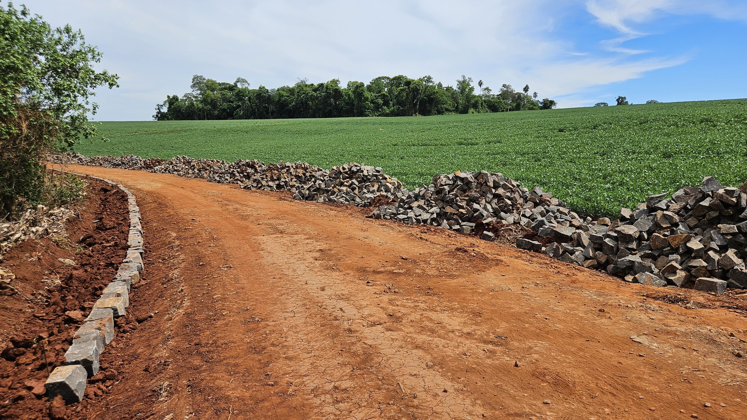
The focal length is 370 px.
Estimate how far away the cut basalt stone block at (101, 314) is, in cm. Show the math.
Edge pixels: (85, 319), (113, 315)
True span ≈ 37.1 cm
Apparent span = √((113 - 85)² + (319 - 315)²) = 28 px
Distance = focal length × true span / apparent span = 370 × 37.1 / 28 = 490.2 cm
